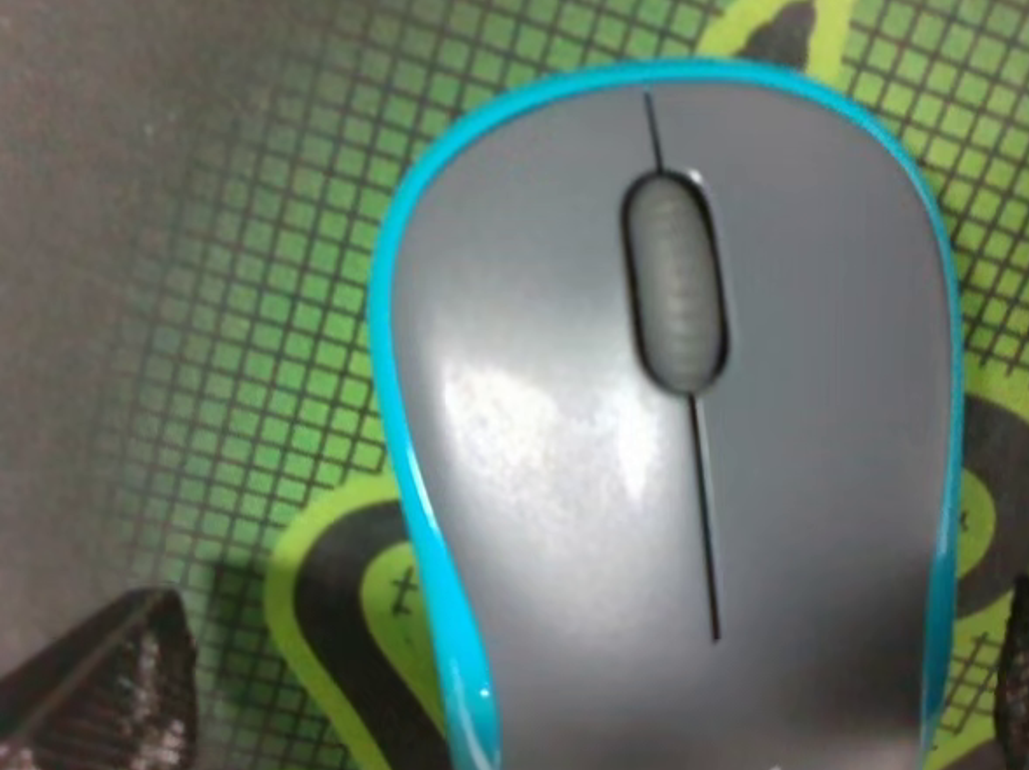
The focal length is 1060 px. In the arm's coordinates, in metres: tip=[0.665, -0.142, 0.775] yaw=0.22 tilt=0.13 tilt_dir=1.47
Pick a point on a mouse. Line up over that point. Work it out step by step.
Mouse: at (673, 475)
Spot straight below the gripper: (585, 653)
Offset right in the image ≈ 0.006 m
Offset up in the image ≈ 0.027 m
Image right, in the arm's axes = (cos(yaw), sin(yaw)) = (cos(0.22), sin(0.22)) = (0.976, 0.218)
Image up, in the arm's axes = (-sin(yaw), cos(yaw)) = (-0.218, 0.976)
Move = offset right × image right + offset up × image up = 0.006 × (0.976, 0.218) + 0.027 × (-0.218, 0.976) = (0.000, 0.028) m
Goal = tip + move = (0.665, -0.142) + (0.000, 0.028) = (0.665, -0.114) m
Distance to move = √(0.000² + 0.028²) = 0.028 m
Lined up already (within 0.02 m)? 0.028 ≥ 0.02, so no
